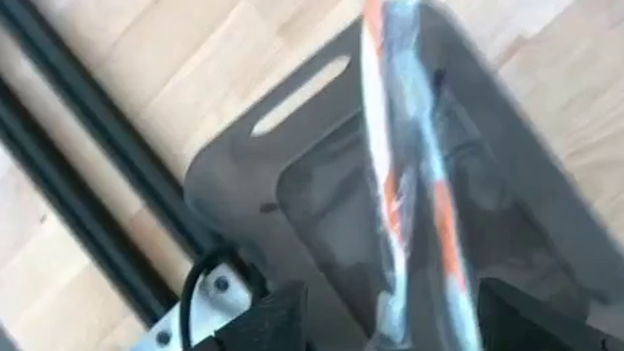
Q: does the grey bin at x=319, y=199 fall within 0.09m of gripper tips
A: No
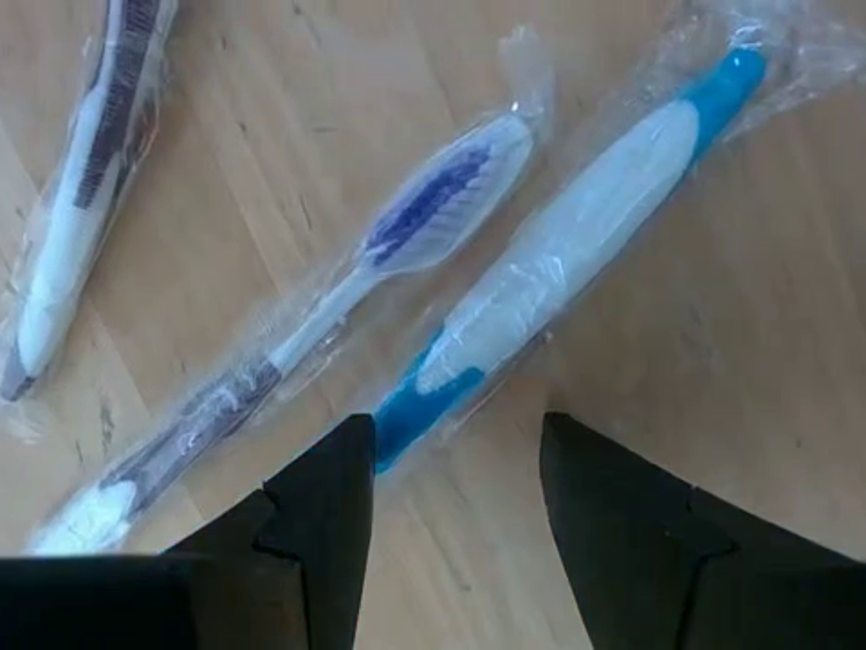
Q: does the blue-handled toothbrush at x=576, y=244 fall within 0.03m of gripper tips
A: No
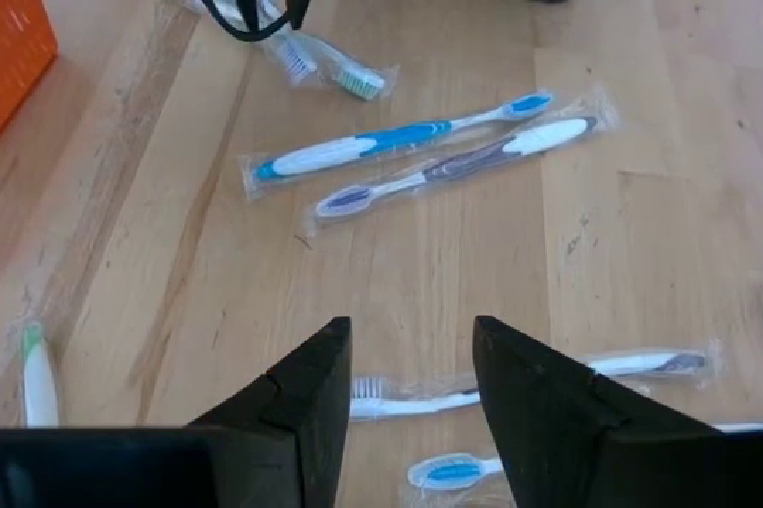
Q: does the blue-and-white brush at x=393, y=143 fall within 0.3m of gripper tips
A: Yes
